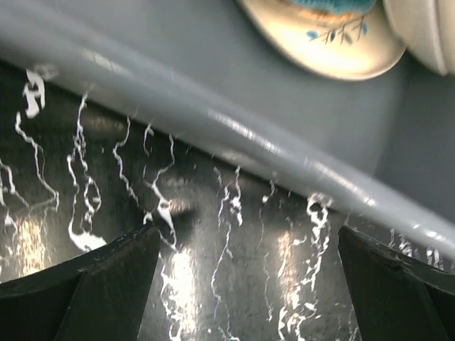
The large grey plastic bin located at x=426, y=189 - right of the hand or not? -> yes
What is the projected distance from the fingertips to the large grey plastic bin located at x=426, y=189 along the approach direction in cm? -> 10.1 cm
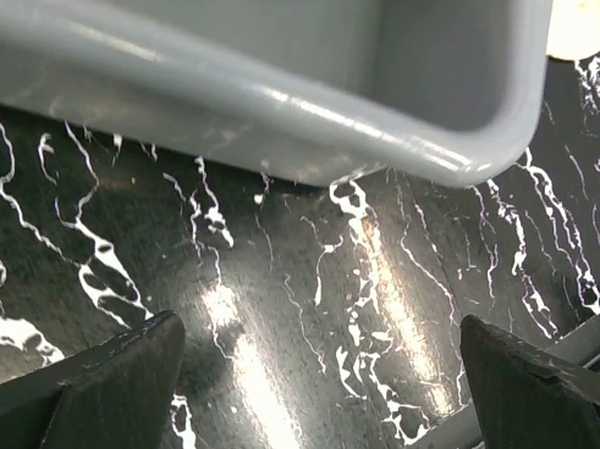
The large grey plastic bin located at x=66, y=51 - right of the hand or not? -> no
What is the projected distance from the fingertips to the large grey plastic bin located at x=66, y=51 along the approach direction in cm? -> 6.1 cm
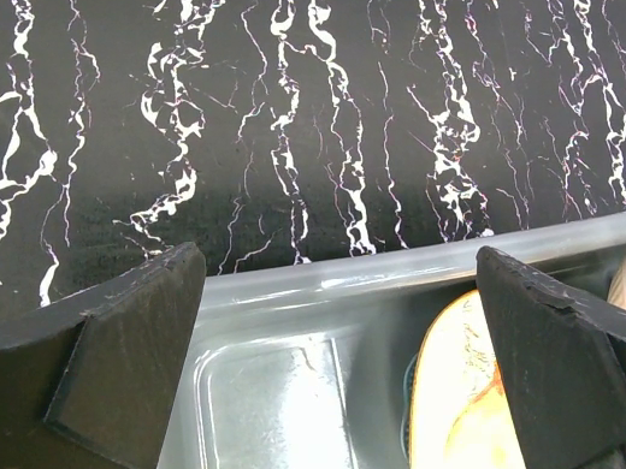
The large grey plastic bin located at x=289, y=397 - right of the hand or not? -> no
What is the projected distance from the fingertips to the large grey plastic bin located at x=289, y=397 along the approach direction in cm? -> 3.7 cm
